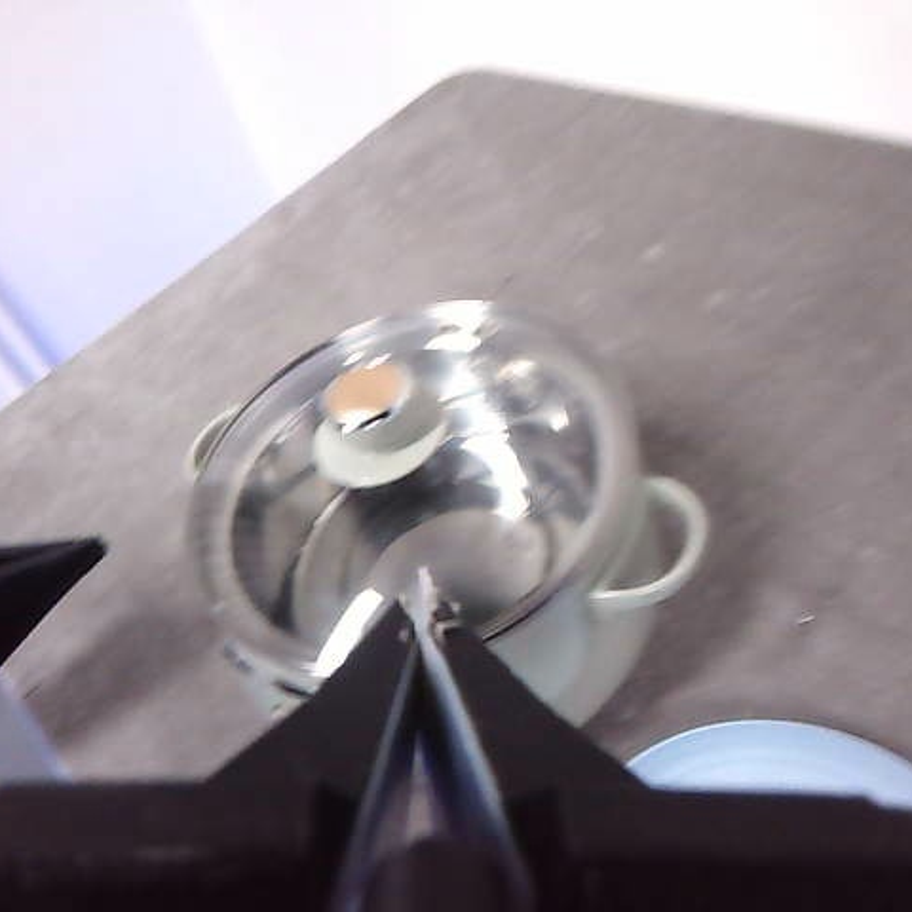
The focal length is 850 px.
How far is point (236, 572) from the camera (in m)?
0.444
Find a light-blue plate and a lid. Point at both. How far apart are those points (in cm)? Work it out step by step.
Light-blue plate: at (759, 755), depth ≈ 41.6 cm
Lid: at (506, 428), depth ≈ 51.5 cm
Gap across the image ≈ 19.6 cm
Depth gap = 51.5 - 41.6 = 9.9 cm
Total distance = √(gap across the image² + depth gap²) = √(19.6² + 9.9²) = 22.0 cm
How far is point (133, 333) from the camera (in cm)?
85.1
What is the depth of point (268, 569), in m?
0.496
